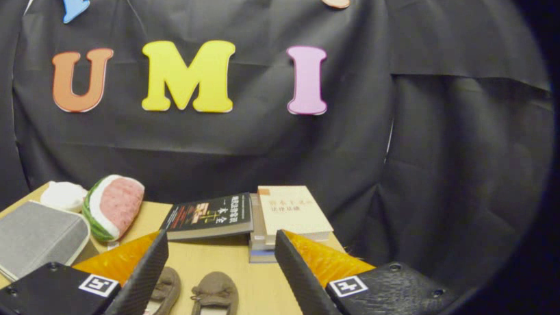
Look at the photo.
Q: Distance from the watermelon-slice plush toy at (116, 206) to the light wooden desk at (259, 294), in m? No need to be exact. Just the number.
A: 0.46
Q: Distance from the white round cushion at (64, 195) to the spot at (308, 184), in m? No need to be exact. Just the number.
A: 0.93
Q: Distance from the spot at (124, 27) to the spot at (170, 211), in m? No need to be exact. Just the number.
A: 0.82
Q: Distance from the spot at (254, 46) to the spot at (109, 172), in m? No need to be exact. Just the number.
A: 0.84
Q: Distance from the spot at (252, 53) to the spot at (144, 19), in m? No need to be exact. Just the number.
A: 0.47
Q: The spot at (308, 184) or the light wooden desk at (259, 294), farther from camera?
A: spot at (308, 184)
